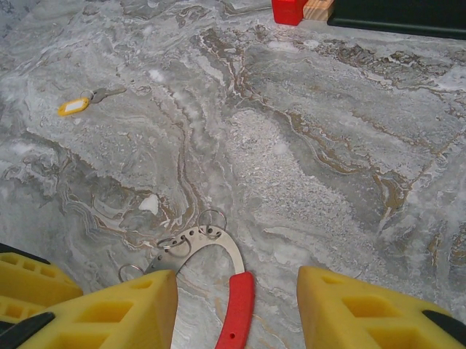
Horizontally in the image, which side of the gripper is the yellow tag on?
left

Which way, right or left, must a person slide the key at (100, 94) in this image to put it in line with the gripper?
right

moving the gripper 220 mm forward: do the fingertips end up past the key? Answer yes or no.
no

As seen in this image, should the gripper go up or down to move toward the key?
up

